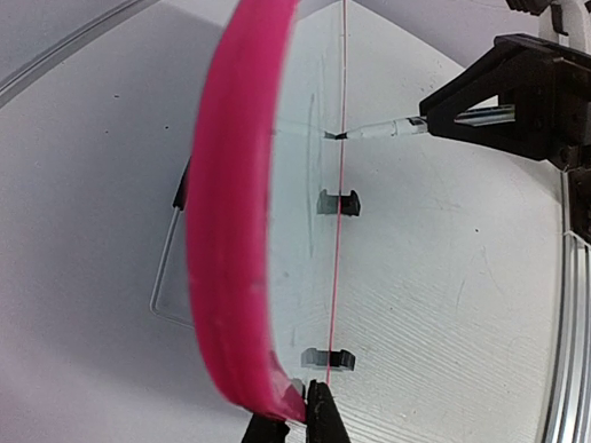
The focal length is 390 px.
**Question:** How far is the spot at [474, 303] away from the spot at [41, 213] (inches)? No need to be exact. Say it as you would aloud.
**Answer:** eighteen inches

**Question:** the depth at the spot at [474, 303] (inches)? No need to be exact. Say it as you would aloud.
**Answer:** fifteen inches

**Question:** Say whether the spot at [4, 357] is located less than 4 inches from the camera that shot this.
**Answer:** no

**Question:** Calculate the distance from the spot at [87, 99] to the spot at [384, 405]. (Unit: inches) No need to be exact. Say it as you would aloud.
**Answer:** seventeen inches

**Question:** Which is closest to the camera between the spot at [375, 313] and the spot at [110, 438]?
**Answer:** the spot at [110, 438]

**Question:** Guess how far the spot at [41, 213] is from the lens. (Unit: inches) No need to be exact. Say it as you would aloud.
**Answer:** twelve inches

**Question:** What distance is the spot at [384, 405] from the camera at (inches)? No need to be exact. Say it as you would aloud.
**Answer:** twelve inches

